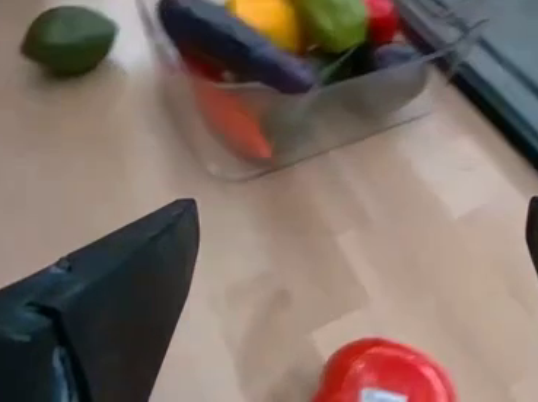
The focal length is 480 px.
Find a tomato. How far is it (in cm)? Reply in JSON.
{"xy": [384, 372], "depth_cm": 22.3}
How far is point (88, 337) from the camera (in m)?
0.07
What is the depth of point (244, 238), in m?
0.33
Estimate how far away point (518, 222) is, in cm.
36.6
